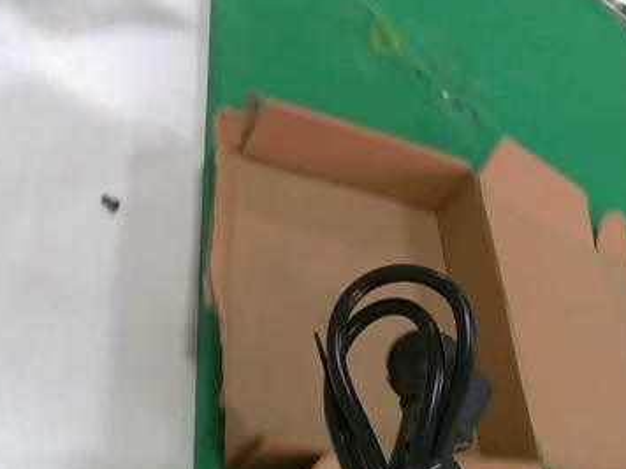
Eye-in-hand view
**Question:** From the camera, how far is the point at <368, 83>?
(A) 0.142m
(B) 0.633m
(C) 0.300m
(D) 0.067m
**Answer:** (B)

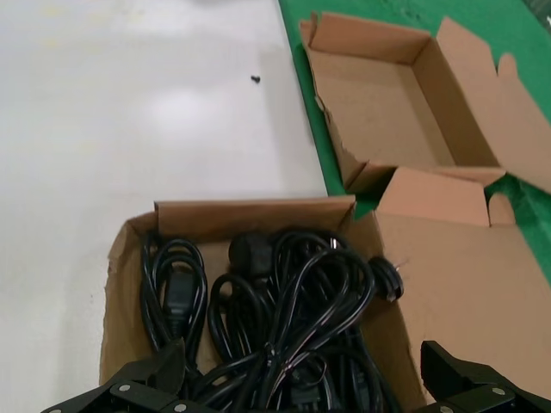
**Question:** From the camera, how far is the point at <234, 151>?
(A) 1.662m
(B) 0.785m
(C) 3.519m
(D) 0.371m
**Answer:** (D)

